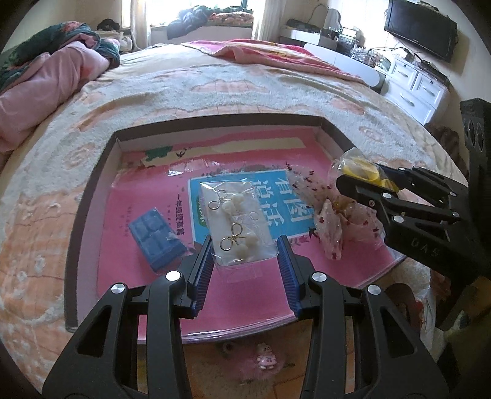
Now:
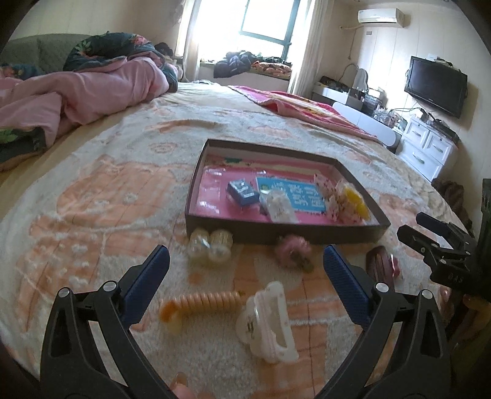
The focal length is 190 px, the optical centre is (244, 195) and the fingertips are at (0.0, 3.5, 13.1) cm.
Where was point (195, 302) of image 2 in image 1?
out of view
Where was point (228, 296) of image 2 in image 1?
out of view
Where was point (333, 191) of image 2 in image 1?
[325, 192]
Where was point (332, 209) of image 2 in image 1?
[332, 235]
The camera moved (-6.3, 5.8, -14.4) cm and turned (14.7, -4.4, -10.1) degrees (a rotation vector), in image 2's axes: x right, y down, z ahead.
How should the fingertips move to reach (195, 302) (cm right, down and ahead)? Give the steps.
Same point in image 1: out of view, so can't triangulate
Estimated depth ≈ 13.4 cm
Right of the camera ≈ -4.1 cm
Down from the camera ≈ 8.8 cm
From the fingertips = (right, down, depth) − fingertips = (-4.1, 8.8, 13.4) − (0.0, 3.5, 13.1) = (-4.1, 5.3, 0.3) cm
Between the fingers? no
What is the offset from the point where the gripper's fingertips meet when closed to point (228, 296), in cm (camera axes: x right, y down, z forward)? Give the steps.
Same point in image 1: out of view, so can't triangulate
Estimated depth ≈ 14.4 cm
Right of the camera ≈ -1.4 cm
Down from the camera ≈ 8.5 cm
From the fingertips = (right, down, depth) − fingertips = (-1.4, 8.5, 14.4) − (0.0, 3.5, 13.1) = (-1.4, 5.0, 1.3) cm
Between the fingers? no
